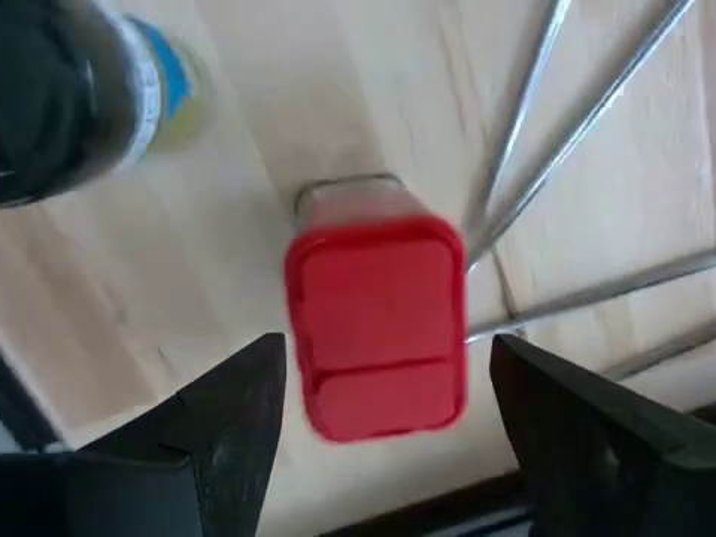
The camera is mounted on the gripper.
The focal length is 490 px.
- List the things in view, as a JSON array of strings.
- ["container with red lid", "dark jar or bottle with a blue and white band", "thin metal rods", "light wooden surface", "two black gripper fingers"]
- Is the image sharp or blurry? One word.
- Blurry
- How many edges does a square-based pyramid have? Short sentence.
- A square-based pyramid has eight edges.
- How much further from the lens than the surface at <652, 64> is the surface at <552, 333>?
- 1.5 in.
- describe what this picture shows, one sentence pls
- A top-down view of a red-lidded container between two black gripper fingers on a light wooden surface, with thin metal rods to the right and a dark jar or bottle at the upper left.
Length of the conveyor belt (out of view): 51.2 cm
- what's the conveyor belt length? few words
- 51.2 cm
